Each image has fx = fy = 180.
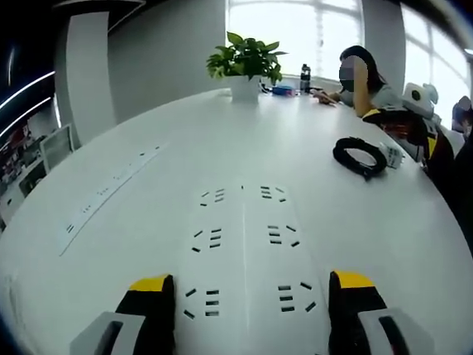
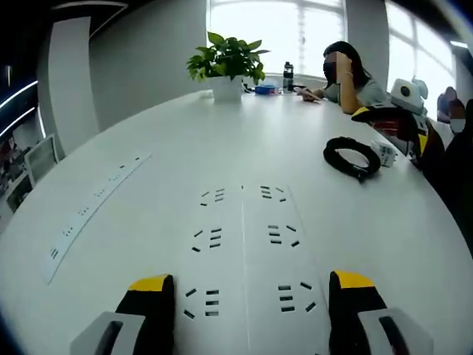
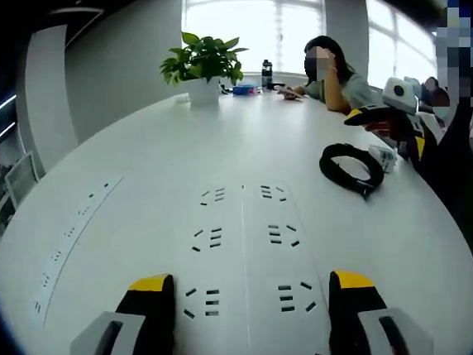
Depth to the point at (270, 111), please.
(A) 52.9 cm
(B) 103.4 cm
A
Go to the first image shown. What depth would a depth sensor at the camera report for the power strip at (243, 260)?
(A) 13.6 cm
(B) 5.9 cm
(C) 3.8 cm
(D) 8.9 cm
D
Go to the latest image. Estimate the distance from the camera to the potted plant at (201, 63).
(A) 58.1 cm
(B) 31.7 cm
A
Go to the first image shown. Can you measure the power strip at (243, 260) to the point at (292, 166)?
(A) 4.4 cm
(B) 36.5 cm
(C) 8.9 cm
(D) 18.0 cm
D
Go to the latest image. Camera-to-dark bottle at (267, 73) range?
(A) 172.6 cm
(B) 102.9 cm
B
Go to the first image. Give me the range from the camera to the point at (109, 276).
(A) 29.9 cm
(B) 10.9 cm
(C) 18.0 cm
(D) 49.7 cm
B
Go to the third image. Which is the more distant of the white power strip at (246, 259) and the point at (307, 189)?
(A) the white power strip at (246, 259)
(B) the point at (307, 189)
B
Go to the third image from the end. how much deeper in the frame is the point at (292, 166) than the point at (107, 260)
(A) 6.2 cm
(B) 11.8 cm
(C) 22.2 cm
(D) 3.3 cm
B
